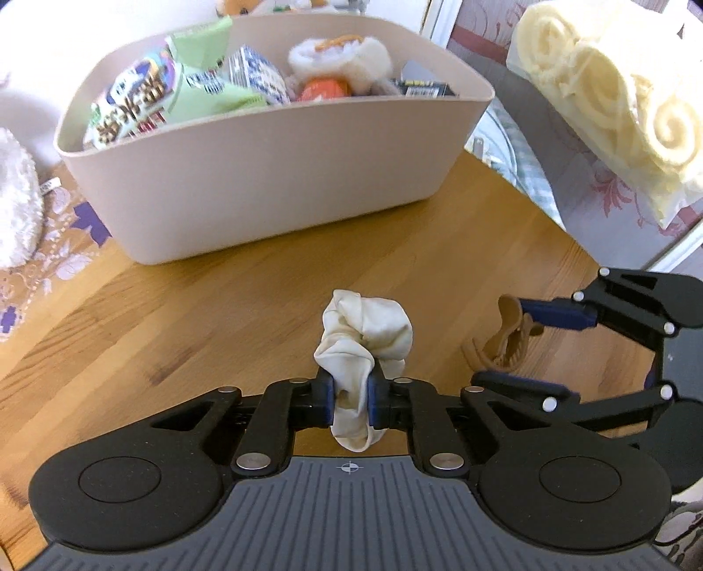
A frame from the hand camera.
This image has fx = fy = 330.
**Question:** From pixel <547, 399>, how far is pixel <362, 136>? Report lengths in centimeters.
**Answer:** Straight line: 16.7 centimetres.

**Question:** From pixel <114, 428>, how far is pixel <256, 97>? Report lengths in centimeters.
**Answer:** Somewhere around 21.1 centimetres.

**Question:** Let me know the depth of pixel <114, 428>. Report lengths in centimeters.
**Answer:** It's about 15.1 centimetres away.

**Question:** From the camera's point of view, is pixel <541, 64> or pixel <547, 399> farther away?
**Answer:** Pixel <541, 64> is the more distant one.

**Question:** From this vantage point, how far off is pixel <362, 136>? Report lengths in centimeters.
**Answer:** About 16.9 centimetres from the camera.

